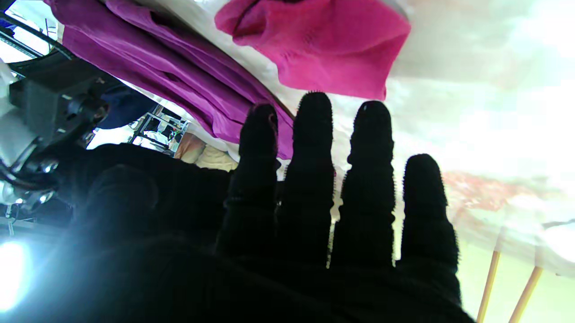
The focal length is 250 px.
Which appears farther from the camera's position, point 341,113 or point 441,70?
point 341,113

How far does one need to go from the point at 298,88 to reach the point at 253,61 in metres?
0.053

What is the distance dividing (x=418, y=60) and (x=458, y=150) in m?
0.090

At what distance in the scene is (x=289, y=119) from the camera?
11.08 inches

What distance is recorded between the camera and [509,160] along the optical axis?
161 mm

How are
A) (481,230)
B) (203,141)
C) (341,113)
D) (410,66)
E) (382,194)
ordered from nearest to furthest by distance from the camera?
1. (382,194)
2. (410,66)
3. (341,113)
4. (481,230)
5. (203,141)

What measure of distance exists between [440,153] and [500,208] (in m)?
0.106

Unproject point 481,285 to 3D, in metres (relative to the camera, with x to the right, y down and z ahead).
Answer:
(0.393, 0.261, 0.497)

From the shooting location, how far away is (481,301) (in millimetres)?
489

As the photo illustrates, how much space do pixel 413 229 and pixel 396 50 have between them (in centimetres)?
8.6

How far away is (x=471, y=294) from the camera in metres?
0.501

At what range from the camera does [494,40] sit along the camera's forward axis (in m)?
0.097

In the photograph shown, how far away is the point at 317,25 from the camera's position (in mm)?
121

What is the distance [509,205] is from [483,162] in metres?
0.082

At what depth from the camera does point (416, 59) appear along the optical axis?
0.407 feet

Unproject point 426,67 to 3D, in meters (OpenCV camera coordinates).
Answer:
(0.070, -0.047, 0.125)

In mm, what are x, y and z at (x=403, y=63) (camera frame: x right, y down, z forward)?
(60, -50, 130)

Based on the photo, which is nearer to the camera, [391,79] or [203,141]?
[391,79]

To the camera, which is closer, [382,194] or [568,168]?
[382,194]

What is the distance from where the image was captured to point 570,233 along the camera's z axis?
0.212 metres

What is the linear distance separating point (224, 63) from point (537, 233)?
34.6cm

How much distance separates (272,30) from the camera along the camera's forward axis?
0.416 feet

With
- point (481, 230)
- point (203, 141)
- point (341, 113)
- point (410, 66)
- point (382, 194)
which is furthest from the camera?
point (203, 141)
